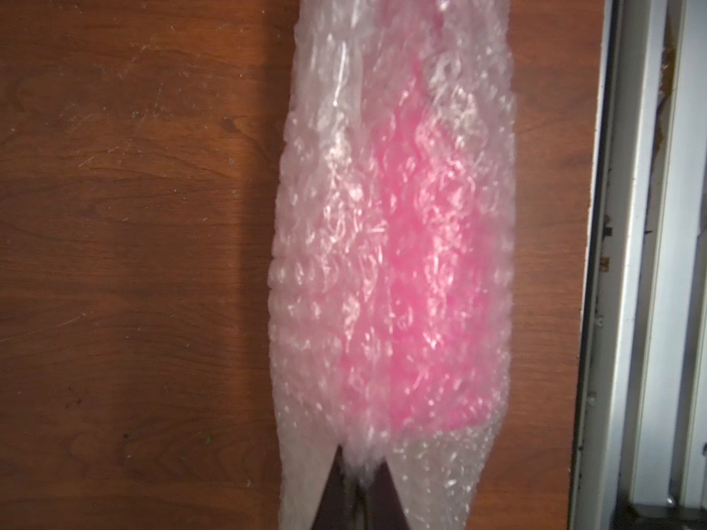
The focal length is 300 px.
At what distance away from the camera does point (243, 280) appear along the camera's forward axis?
17.1cm

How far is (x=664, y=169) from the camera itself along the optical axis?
162 millimetres

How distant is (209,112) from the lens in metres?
0.168

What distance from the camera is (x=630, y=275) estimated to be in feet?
0.541

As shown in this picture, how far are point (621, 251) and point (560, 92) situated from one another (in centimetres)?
9.2

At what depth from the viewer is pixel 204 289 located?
0.172m

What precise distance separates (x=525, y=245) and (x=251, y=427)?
0.187 meters

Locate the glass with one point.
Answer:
(421, 275)

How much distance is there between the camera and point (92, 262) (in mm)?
175

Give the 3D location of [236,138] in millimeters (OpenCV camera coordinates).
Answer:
(-65, -65, 168)

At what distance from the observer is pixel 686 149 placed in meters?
0.160

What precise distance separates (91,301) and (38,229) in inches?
1.90

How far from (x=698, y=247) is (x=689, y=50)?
0.328ft

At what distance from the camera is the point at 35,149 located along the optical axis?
0.173 m

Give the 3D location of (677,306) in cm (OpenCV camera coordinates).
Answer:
(18.5, 2.2, 16.3)
